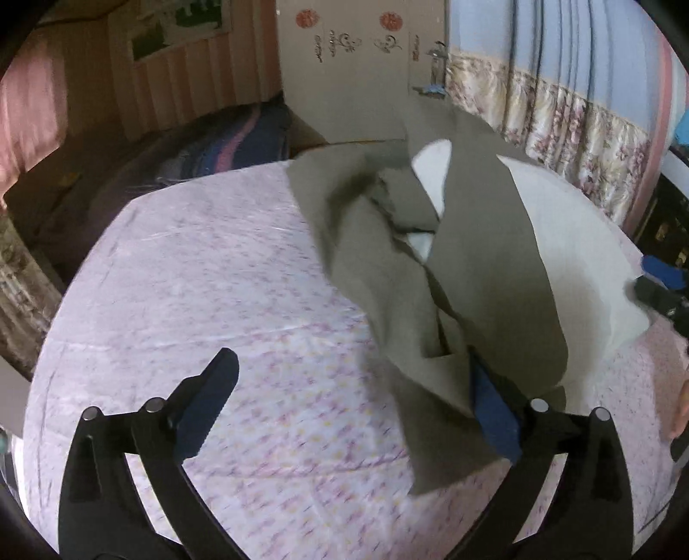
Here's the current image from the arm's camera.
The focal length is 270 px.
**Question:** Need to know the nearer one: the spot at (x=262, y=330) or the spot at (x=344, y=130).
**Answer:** the spot at (x=262, y=330)

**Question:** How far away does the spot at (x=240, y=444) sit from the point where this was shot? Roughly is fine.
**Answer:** 5 inches

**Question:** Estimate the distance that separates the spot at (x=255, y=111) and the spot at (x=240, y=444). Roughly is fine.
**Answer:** 98 inches

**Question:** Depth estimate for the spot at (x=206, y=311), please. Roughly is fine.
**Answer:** 8 inches

